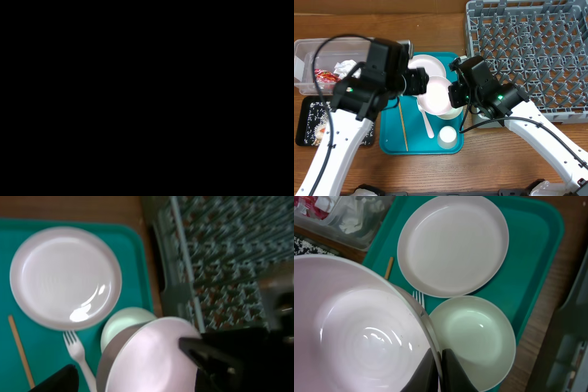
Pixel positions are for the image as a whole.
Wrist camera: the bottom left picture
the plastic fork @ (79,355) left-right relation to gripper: left
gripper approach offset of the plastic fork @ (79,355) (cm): 20
